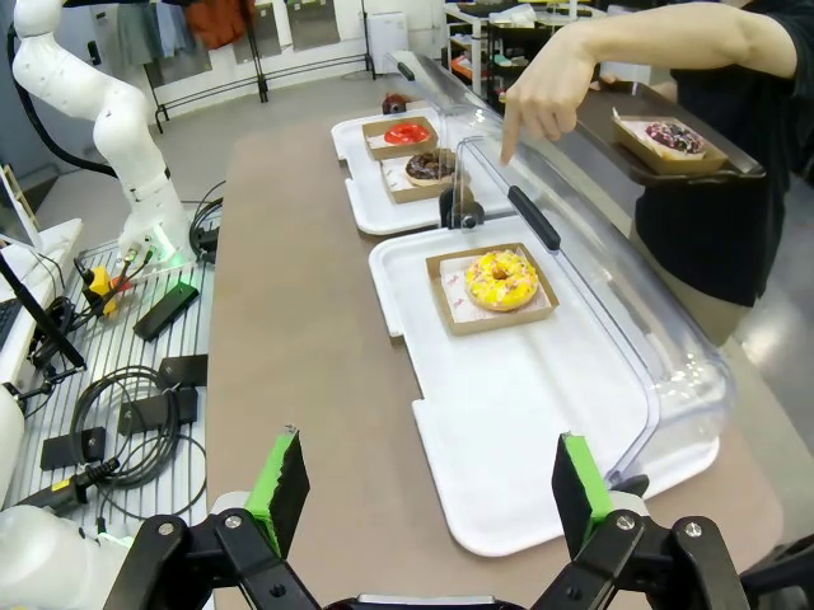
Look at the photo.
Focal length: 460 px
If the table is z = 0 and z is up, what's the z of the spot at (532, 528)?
0.8 inches
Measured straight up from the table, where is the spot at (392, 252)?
0.8 inches
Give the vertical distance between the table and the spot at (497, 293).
1.3 inches
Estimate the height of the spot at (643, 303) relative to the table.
7.5 inches
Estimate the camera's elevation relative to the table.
17.1 inches
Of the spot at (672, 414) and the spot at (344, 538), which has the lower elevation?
the spot at (344, 538)
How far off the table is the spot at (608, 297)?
7.6 inches
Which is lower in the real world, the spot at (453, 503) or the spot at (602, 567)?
the spot at (453, 503)
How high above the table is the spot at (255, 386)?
0.0 inches
